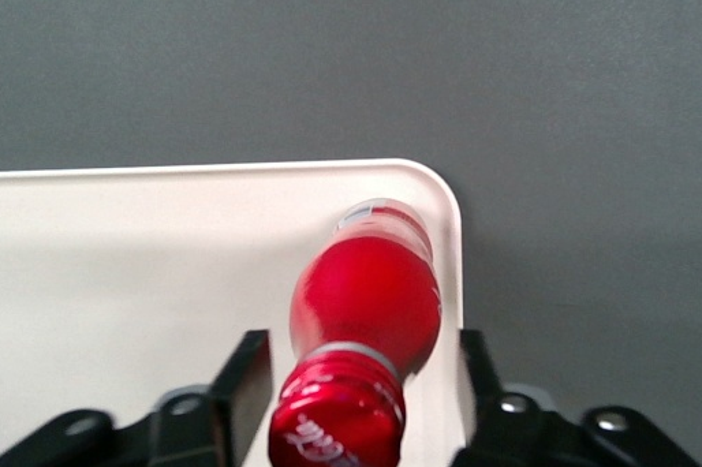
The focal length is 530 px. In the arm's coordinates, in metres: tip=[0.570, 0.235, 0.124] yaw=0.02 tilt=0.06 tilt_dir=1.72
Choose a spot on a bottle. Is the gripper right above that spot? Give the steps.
Bottle: pixel (363, 305)
Spot straight below the gripper: (357, 354)
Gap right in the picture ≈ 0.002 m
Gap up in the picture ≈ 0.014 m
Picture right, in the arm's axes = (cos(yaw), sin(yaw)) = (cos(0.02), sin(0.02)) = (1.000, 0.020)
Picture up, in the arm's axes = (-sin(yaw), cos(yaw)) = (-0.020, 1.000)
Move = gap right × picture right + gap up × picture up = 0.002 × (1.000, 0.020) + 0.014 × (-0.020, 1.000) = (0.002, 0.014) m
New position = tip + move = (0.570, 0.235) + (0.002, 0.014) = (0.572, 0.249) m
Length of the move = √(0.002² + 0.014²) = 0.014 m
Lined up (within 0.02 m)? 0.014 < 0.02, so yes
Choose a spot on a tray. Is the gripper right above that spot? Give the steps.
Tray: pixel (111, 256)
Spot straight below the gripper: (357, 354)
Gap right in the picture ≈ -0.150 m
Gap up in the picture ≈ 0.001 m
Picture right, in the arm's axes = (cos(yaw), sin(yaw)) = (cos(0.02), sin(0.02)) = (1.000, 0.020)
Picture up, in the arm's axes = (-sin(yaw), cos(yaw)) = (-0.020, 1.000)
Move = gap right × picture right + gap up × picture up = -0.150 × (1.000, 0.020) + 0.001 × (-0.020, 1.000) = (-0.150, -0.002) m
New position = tip + move = (0.570, 0.235) + (-0.150, -0.002) = (0.420, 0.233) m
Length of the move = √((-0.150)² + (-0.002)²) = 0.150 m
Lined up (within 0.02 m)? 0.150 ≥ 0.02, so no
